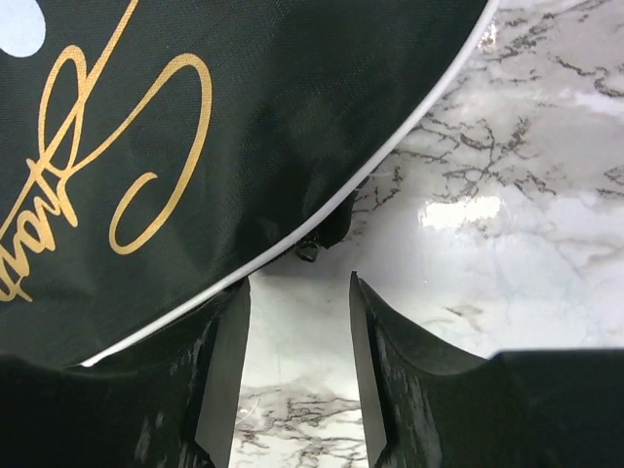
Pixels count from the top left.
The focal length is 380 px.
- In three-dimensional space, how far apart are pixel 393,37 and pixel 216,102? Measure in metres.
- My estimate is 0.058 metres.
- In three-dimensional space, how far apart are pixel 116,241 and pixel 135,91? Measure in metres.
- My estimate is 0.056 metres.
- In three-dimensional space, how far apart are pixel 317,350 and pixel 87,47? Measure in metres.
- My estimate is 0.146 metres.
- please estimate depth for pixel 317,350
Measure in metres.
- About 0.173 metres from the camera.
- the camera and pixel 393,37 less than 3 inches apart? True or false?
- false
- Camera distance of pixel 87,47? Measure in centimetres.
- Looks like 12.7 centimetres.
